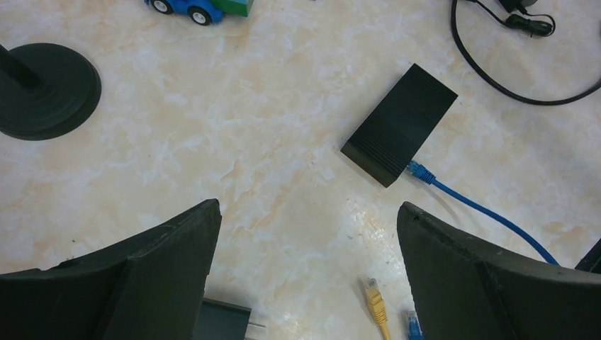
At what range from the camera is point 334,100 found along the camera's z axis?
14.43 inches

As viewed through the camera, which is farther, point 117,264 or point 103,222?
point 103,222

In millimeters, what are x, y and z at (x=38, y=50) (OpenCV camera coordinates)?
(-283, -126, 321)

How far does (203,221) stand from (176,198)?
20.3 centimetres

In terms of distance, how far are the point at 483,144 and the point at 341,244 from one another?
0.218m

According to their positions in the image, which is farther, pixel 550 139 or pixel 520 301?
pixel 550 139

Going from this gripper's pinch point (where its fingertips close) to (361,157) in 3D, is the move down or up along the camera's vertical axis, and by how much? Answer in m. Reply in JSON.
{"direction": "up", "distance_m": 0.032}

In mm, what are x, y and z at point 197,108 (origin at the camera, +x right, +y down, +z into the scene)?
(-121, -69, 341)

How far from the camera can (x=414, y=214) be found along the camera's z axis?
4.97 inches

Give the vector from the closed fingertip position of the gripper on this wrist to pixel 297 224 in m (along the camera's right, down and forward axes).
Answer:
(-0.008, 0.036, 0.166)

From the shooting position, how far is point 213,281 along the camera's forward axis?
0.288 m

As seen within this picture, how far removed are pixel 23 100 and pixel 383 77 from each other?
1.281ft

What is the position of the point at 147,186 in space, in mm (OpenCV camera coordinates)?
(-160, 17, 308)

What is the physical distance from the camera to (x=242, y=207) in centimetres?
31.3

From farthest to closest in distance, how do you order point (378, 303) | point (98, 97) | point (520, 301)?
point (98, 97), point (378, 303), point (520, 301)

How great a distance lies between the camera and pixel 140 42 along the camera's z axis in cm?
35.8

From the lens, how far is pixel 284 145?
340 mm

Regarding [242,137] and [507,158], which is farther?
[507,158]

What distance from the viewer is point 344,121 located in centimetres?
35.9

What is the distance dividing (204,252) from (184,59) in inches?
11.83

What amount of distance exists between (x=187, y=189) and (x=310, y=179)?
0.128 m

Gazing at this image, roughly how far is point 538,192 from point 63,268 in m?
0.444

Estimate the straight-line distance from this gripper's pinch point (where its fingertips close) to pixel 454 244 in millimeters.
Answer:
73

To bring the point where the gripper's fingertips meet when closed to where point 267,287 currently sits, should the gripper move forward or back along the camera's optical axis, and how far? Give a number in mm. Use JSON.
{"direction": "forward", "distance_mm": 144}

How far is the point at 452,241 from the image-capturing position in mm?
94

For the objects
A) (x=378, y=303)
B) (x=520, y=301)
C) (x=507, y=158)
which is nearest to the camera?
(x=520, y=301)

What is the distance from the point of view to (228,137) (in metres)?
0.335
